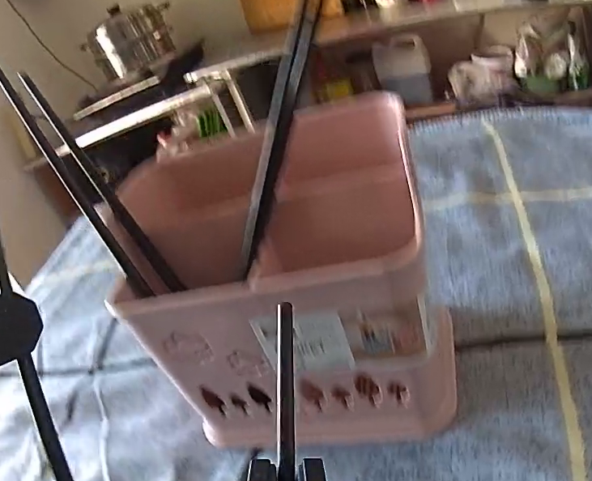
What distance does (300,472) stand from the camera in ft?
0.339

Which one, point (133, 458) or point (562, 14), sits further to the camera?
point (562, 14)

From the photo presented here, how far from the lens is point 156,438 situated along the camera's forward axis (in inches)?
11.24

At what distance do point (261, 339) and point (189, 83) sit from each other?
3.890 ft

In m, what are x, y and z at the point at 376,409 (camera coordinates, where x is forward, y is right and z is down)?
(0.231, 0.040, 0.081)

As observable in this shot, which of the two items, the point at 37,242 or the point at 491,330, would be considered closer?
the point at 491,330

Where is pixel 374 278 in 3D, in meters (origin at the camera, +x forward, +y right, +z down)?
(0.185, 0.029, 0.014)

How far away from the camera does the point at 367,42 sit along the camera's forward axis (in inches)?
55.86

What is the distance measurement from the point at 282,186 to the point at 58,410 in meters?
0.248

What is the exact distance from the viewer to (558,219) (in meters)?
0.335

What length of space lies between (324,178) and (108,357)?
9.30 inches

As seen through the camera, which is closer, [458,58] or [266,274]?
[266,274]

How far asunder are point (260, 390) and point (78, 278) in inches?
14.18

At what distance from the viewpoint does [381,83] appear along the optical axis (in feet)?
4.802

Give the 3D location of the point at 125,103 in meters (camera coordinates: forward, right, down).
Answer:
(1.330, -0.470, -0.408)

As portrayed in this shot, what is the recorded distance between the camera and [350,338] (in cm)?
20.6

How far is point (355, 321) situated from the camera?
200 mm

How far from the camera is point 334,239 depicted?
227mm

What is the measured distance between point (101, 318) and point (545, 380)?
36.6cm

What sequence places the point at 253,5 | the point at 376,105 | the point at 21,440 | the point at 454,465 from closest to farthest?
the point at 454,465, the point at 376,105, the point at 21,440, the point at 253,5

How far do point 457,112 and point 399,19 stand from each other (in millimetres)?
352

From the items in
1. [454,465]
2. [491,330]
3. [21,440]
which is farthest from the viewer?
[21,440]

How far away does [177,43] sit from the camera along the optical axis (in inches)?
62.35
